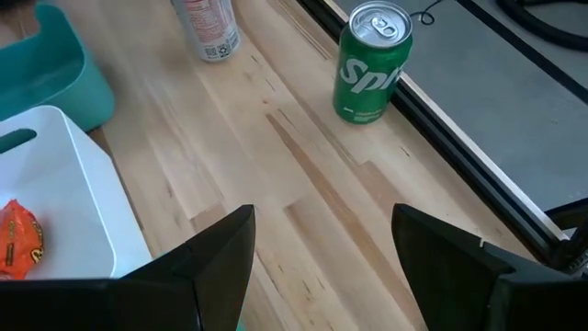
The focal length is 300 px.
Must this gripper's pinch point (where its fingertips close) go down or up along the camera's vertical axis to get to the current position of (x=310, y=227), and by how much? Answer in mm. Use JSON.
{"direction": "down", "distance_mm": 46}

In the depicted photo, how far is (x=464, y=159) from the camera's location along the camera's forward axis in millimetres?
324

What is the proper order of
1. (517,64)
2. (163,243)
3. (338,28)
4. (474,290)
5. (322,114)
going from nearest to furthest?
(474,290) → (163,243) → (322,114) → (338,28) → (517,64)

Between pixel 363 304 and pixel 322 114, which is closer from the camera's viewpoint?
pixel 363 304

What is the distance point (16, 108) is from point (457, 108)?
4.759ft

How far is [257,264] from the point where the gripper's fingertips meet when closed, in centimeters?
21.2

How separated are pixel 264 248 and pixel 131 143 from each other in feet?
0.68

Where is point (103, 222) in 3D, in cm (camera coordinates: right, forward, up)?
(-15.6, 23.4, -4.4)

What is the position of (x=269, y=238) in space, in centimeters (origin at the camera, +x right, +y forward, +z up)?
(-3.1, 30.8, -7.5)

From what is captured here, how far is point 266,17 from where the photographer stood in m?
0.43

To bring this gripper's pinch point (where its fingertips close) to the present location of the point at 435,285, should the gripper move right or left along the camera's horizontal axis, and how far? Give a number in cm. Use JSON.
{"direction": "right", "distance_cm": 2.5}

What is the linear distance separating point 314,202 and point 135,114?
9.87 inches

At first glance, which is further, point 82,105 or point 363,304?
point 82,105

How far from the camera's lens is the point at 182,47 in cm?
41.4

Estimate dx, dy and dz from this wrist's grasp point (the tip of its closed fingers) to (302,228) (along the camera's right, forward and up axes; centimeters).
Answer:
(-0.8, 20.2, -4.7)

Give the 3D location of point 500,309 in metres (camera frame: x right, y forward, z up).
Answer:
(0.039, 0.057, -0.028)

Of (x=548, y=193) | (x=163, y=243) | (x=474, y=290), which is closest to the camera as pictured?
(x=474, y=290)

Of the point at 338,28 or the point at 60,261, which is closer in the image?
the point at 60,261

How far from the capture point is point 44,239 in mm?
309

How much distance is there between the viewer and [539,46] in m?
1.46

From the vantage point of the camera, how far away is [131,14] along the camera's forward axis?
44.3 centimetres

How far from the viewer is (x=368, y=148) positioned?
34.5 cm

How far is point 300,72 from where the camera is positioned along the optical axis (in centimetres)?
39.1

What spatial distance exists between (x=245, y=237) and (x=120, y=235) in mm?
217

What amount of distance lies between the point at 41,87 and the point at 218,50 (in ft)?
0.78

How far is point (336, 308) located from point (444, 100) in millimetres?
1311

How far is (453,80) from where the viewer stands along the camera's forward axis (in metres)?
1.40
